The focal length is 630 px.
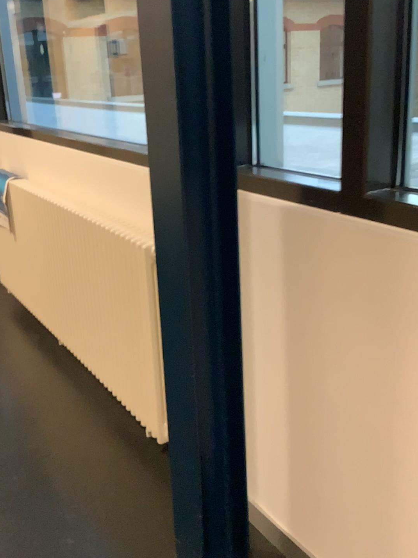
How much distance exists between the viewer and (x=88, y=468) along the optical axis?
229cm

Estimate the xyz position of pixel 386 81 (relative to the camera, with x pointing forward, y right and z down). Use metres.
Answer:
(1.29, 0.37, -0.41)

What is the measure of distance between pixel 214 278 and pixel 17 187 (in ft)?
7.10

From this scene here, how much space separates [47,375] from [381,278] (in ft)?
6.71

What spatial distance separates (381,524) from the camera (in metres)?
1.53

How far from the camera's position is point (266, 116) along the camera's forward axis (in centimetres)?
177

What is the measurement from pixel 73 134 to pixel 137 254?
1.03 m

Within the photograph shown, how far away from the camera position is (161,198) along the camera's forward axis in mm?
1431

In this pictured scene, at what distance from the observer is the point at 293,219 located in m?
1.55

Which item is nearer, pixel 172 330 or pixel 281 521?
pixel 172 330

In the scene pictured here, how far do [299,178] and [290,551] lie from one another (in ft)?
3.52

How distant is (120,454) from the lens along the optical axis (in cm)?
237

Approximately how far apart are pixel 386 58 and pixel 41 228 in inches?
86.3

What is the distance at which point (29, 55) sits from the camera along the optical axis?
421 centimetres

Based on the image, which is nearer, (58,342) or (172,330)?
(172,330)

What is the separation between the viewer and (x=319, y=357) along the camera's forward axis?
159 cm

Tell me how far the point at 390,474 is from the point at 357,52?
3.08ft

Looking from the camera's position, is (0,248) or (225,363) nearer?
(225,363)

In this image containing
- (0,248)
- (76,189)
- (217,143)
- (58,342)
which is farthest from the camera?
(0,248)

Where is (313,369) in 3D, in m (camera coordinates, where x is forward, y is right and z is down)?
(1.62, 0.27, 0.23)

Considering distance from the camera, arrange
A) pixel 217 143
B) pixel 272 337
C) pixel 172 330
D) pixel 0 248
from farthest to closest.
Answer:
pixel 0 248 > pixel 272 337 > pixel 172 330 > pixel 217 143

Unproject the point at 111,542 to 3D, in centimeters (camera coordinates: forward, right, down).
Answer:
(195, -30, 80)

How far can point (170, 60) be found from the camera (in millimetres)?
1304
